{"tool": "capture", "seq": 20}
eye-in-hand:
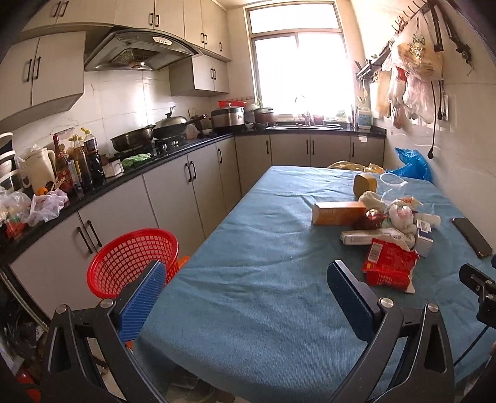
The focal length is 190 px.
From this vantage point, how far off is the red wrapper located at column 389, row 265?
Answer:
22.4 centimeters
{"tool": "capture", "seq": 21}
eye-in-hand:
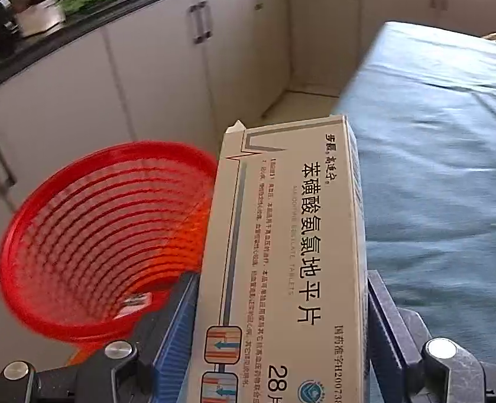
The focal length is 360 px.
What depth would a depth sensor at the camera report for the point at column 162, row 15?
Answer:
89.9 centimeters
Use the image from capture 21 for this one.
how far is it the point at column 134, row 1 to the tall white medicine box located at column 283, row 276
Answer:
91.2 centimeters
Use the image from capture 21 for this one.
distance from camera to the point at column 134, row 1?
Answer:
79.0 centimeters
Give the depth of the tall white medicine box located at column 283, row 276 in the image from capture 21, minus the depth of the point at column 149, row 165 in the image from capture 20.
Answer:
-77.3 centimeters
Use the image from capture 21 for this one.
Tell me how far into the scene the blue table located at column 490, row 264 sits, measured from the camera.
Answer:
20.0 centimeters
